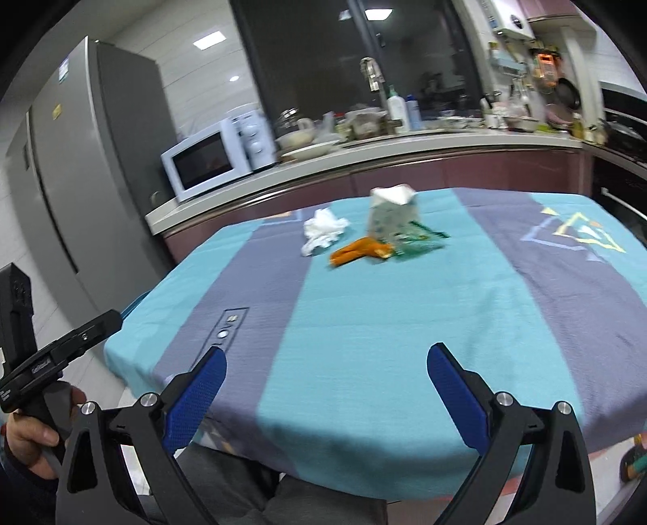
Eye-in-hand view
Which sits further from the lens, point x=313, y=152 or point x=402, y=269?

Point x=313, y=152

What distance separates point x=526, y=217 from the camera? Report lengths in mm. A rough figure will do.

Roughly 286mm

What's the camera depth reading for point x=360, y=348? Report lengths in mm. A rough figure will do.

Roughly 196mm

